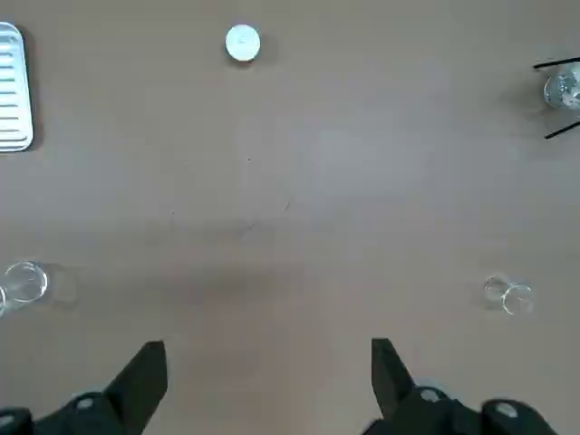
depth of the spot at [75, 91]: 0.57 meters
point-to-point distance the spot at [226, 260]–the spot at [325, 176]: 0.22 meters
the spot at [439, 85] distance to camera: 0.57 meters
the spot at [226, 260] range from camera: 0.60 meters
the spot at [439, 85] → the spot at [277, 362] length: 0.54 meters
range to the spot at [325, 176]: 0.58 meters
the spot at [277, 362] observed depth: 0.61 meters
